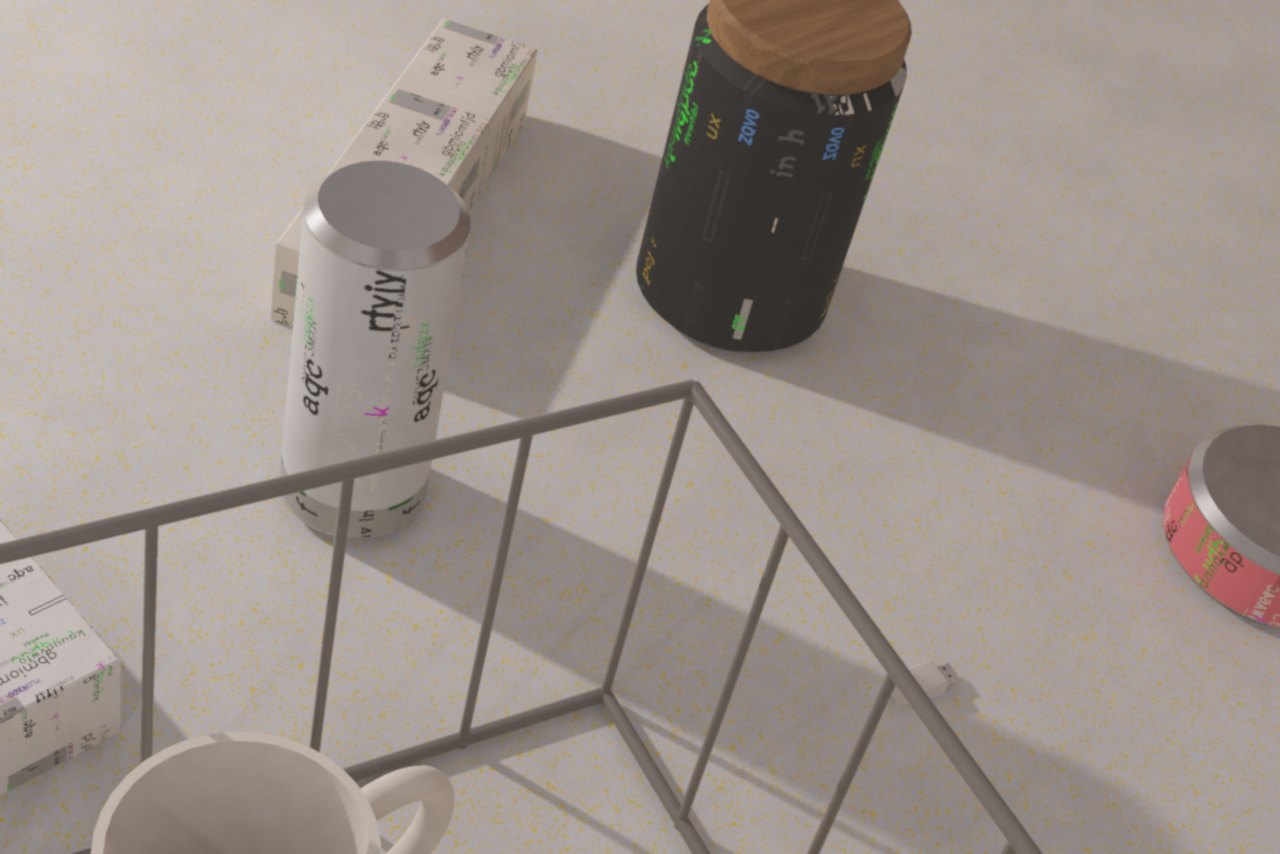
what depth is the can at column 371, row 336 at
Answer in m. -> It's 0.622 m away.
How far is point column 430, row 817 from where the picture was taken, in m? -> Somewhere near 0.565 m.
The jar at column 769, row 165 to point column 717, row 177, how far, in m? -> About 0.023 m.
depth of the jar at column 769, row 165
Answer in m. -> It's 0.733 m away.
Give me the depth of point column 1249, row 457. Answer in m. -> About 0.765 m.
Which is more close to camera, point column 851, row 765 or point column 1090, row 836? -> Point column 851, row 765 is closer to the camera.
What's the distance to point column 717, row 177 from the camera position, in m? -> Roughly 0.746 m from the viewpoint.
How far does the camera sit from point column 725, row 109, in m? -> 0.728 m.
